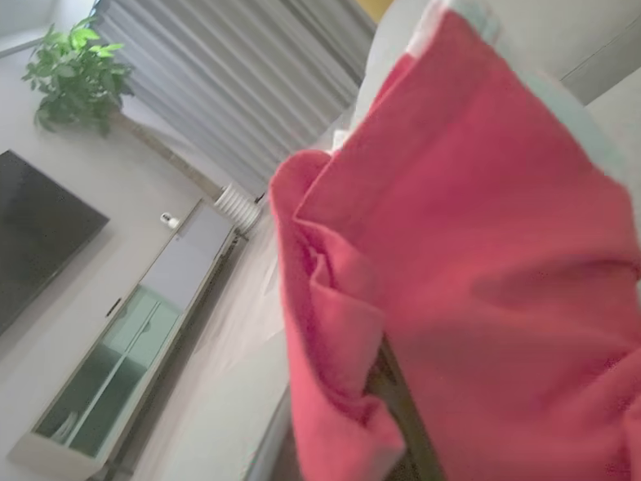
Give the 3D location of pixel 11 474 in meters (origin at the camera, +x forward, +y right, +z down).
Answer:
(1.775, -1.440, 1.079)

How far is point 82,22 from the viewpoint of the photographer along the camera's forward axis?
329.7cm

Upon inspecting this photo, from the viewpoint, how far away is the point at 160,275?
8.584ft

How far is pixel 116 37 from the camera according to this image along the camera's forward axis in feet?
12.424

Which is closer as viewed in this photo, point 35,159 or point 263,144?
point 35,159

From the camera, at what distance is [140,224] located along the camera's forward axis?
10.285 ft

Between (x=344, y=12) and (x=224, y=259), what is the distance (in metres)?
2.194

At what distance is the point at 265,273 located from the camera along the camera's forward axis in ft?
7.467

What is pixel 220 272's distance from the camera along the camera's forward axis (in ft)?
11.084

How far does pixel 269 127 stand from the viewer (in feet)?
13.159

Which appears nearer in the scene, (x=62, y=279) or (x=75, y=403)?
(x=75, y=403)

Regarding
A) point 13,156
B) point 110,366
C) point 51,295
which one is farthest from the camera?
point 13,156

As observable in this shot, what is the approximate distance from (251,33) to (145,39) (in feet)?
3.107

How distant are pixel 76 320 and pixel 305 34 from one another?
2.737m

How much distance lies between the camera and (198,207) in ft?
10.580

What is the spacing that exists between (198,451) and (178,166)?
3.514 meters

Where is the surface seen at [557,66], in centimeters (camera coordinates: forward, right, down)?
(44.2, 25.6, -18.8)

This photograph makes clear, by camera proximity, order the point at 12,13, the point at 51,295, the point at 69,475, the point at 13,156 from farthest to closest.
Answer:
1. the point at 12,13
2. the point at 13,156
3. the point at 51,295
4. the point at 69,475

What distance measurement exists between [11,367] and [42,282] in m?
0.514

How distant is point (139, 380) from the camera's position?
2.160 meters

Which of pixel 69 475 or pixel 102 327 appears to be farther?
pixel 102 327

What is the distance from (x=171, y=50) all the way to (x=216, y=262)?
2.025 m

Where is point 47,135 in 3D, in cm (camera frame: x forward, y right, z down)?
(306.6, -194.9, -74.6)
